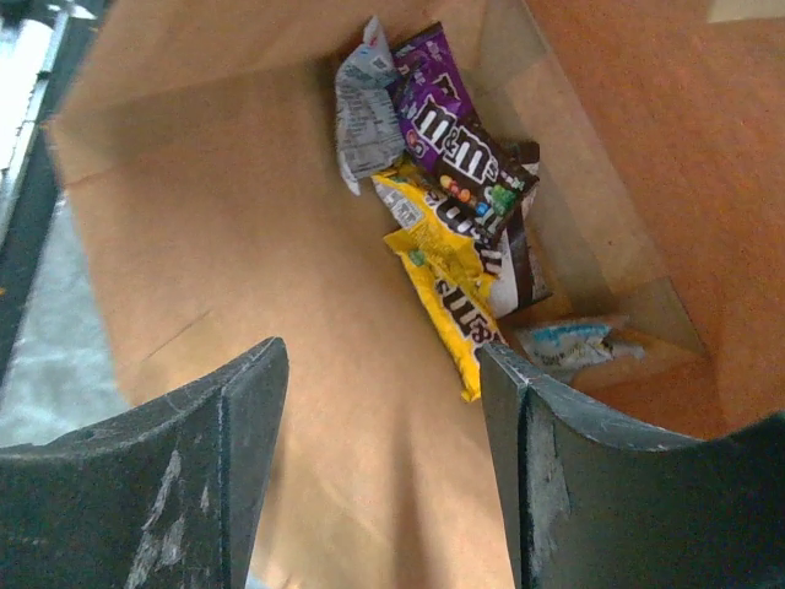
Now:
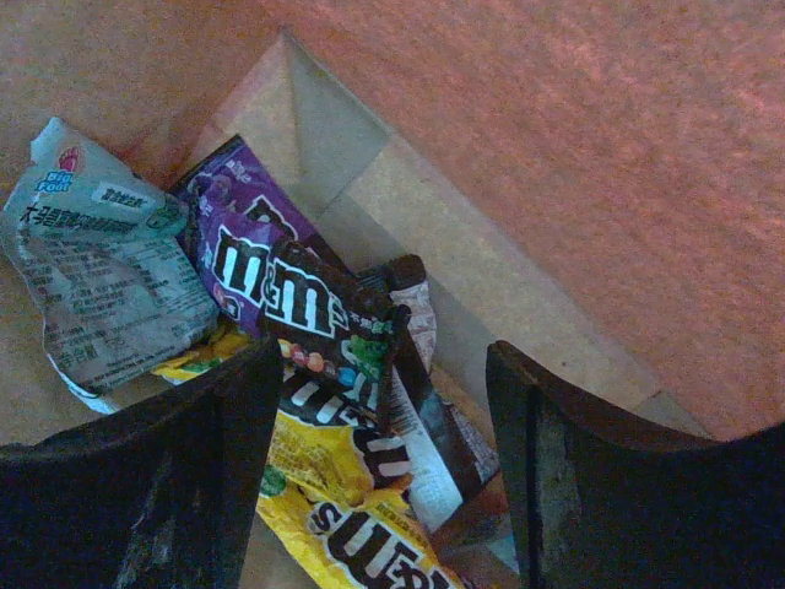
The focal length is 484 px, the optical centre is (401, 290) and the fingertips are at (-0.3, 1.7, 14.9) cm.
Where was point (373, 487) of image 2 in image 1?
[482, 271]
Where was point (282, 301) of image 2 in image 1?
[457, 153]
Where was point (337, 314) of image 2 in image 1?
[490, 170]
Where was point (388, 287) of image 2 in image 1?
[521, 161]
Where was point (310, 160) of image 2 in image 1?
[485, 55]
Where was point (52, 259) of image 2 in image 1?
[343, 95]
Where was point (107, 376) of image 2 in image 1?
[358, 171]
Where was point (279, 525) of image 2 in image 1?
[418, 282]
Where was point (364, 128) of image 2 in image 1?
[531, 43]
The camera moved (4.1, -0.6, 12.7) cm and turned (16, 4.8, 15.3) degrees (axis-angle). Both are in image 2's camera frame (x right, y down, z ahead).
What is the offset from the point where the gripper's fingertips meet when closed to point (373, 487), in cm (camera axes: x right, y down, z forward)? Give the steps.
Match in image 1: (482, 271)
Lens distortion: small
Without the rotation = (482, 271) rotated by (-16, -4.8, -15.3) degrees = (453, 390)
Disparity in y = 390 − 487 = -97 px
Pixels from centre = 390 − 290 = 100 px
Depth = (focal length × move down − pixels from centre × move ahead) ÷ disparity = (484 × (-0.6) − 100 × 12.7) ÷ (-97) = (-290.4 − 1270) ÷ (-97) = -1560.4 ÷ (-97) = 16.1 cm
Right of the camera = (x − centre x) × depth ÷ focal length = (373 − 401) × 16.1 ÷ 484 = -0.9 cm
Down from the camera = (y − centre y) × depth ÷ focal length = (487 − 290) × 16.1 ÷ 484 = 6.6 cm
Offset = (right, down, depth) − fingertips = (-0.9, 6.6, 16.1) − (-0.3, 1.7, 14.9) = (-0.6, 4.9, 1.2) cm
Between the fingers? no
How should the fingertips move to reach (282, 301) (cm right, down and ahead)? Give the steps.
Match in image 1: (457, 153)
Lens distortion: small
Without the rotation = (457, 153) rotated by (-16, -4.8, -15.3) degrees = (396, 286)
Disparity in x = 396 − 282 = 114 px
Pixels from centre = 396 − 401 = -5 px
Depth = (focal length × move right − pixels from centre × move ahead) ÷ disparity = (484 × 4.1 − (-5) × 12.7) ÷ 114 = (1984.4 − (-63.5)) ÷ 114 = 2047.9 ÷ 114 = 18.0 cm
Right of the camera = (x − centre x) × depth ÷ focal length = (282 − 401) × 18.0 ÷ 484 = -4.4 cm
Down from the camera = (y − centre y) × depth ÷ focal length = (301 − 290) × 18.0 ÷ 484 = 0.4 cm
Offset = (right, down, depth) − fingertips = (-4.4, 0.4, 18.0) − (-0.3, 1.7, 14.9) = (-4.1, -1.3, 3.1) cm
Between the fingers? no
